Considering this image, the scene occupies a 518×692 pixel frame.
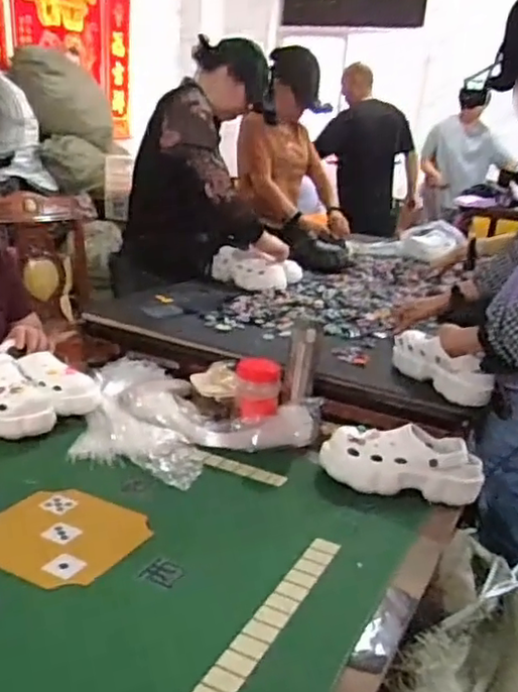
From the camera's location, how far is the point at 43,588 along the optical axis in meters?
0.800

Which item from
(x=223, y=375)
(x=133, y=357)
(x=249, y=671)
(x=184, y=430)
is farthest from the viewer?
(x=133, y=357)

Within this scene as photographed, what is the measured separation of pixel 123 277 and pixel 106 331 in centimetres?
74.1

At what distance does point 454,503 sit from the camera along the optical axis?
1.150m

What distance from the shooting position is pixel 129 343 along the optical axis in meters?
1.679

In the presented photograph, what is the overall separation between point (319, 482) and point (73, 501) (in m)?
0.434

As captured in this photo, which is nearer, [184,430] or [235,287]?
[184,430]

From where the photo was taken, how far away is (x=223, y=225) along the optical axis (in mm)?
2240

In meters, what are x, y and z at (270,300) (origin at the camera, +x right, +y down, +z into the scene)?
(0.034, -0.134, 1.998)

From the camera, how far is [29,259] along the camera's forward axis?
107.38 inches

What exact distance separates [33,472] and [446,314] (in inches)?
48.24

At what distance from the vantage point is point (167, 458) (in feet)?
3.780

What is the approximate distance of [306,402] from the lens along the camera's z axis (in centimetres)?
132.3

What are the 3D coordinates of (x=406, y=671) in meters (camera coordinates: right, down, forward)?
(0.194, 0.427, 0.832)

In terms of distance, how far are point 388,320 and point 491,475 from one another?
676mm

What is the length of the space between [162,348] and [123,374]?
0.453ft

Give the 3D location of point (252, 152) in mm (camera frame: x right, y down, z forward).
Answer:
(-30, -807, 2857)

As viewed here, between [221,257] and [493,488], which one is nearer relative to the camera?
[493,488]

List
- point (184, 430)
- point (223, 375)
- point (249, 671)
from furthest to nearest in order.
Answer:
point (223, 375)
point (184, 430)
point (249, 671)

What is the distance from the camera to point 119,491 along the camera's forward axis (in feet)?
3.549

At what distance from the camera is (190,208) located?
226.6cm

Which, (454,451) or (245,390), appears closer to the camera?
(454,451)

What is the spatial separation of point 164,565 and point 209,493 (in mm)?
230
